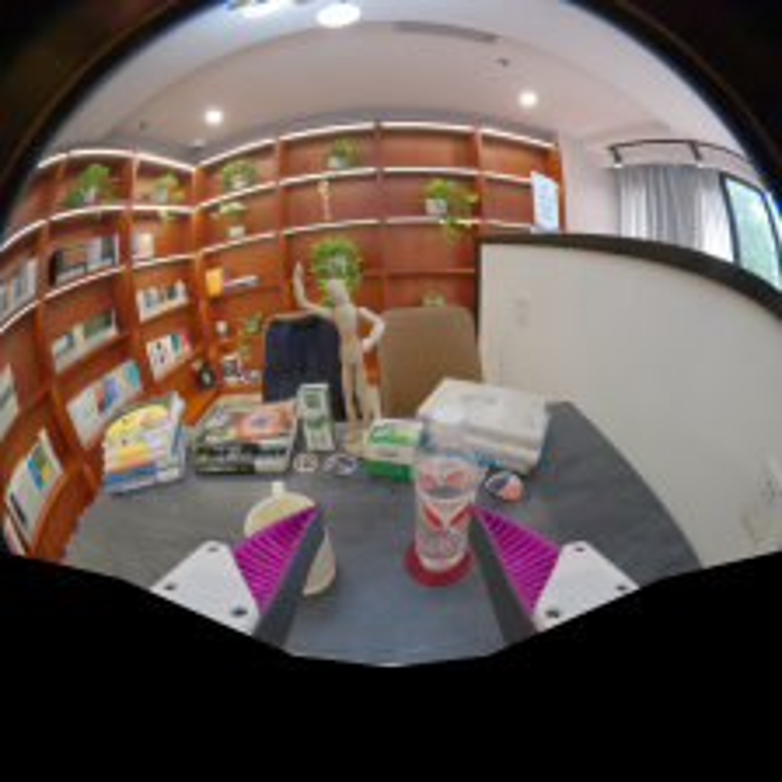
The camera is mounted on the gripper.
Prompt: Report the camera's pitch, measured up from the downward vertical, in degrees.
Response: roughly 63°

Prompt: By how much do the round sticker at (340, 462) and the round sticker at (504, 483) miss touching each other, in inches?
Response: roughly 9.3 inches

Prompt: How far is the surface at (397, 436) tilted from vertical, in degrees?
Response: roughly 87°

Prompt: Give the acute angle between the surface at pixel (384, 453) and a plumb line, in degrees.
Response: roughly 4°

